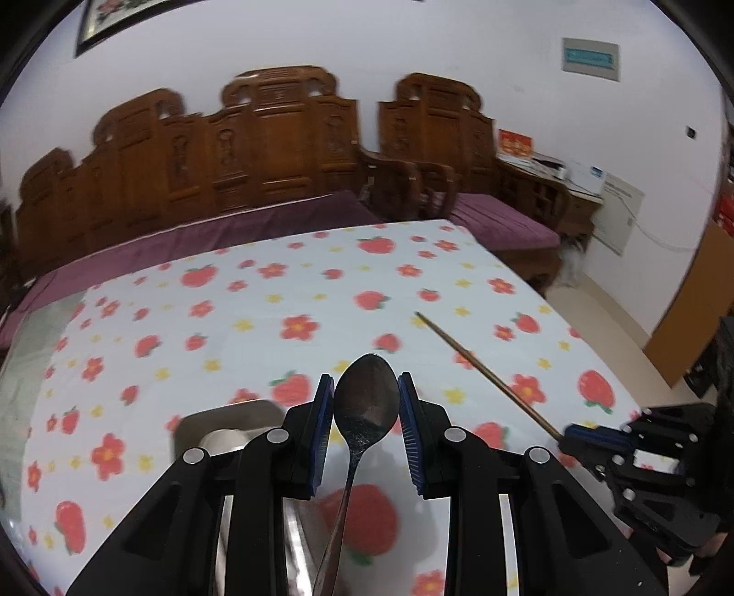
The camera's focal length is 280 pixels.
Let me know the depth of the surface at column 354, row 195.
1.191 m
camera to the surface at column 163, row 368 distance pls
0.327 m
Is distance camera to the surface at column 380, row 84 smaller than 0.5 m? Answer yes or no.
No
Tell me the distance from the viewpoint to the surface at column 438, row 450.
0.076 m
